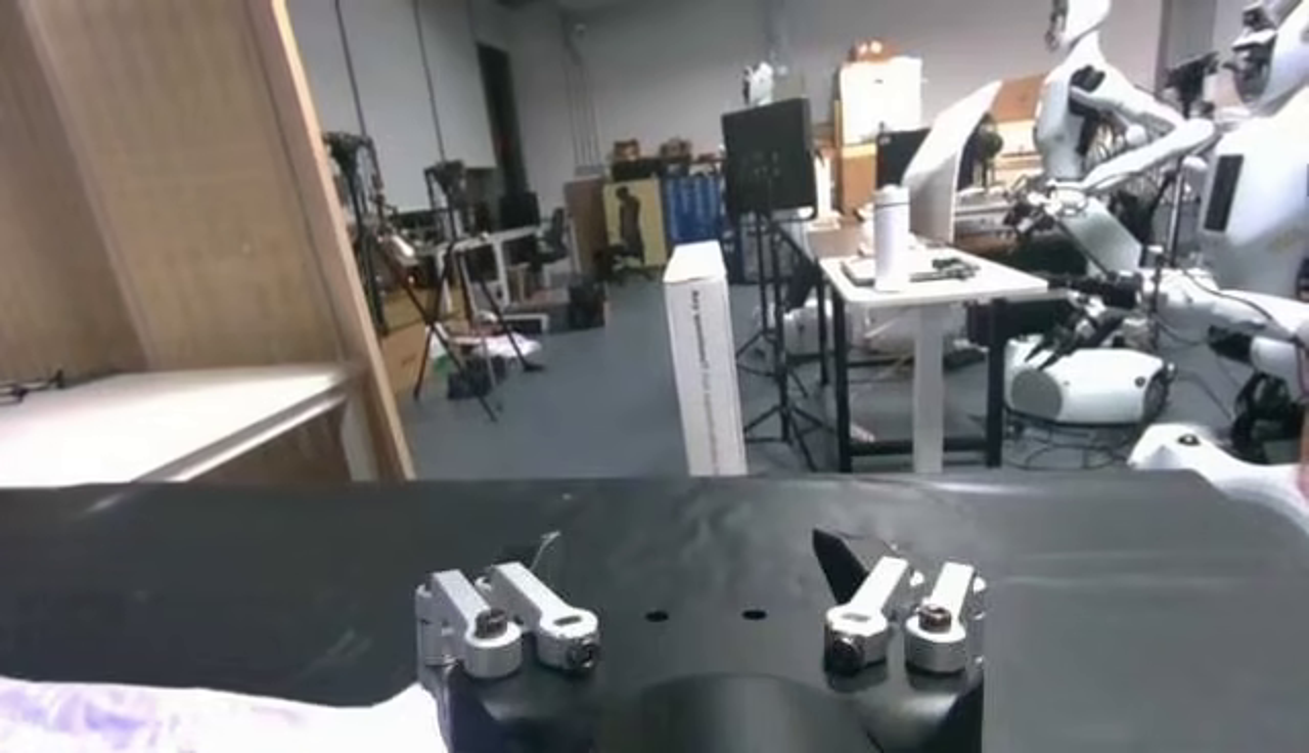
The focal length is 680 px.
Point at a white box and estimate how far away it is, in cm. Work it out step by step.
Location: (698, 301)
Edges: (675, 365), (732, 357)
Span in pixels = √((732 − 675)² + (365 − 357)²) = 58 px
True span ≈ 10.5 cm
Distance from the camera = focal length × true span / span in pixels = 680 × 10.5 / 58 = 123.1 cm
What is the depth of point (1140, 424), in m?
2.415
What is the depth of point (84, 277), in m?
1.771
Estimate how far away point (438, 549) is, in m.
0.561
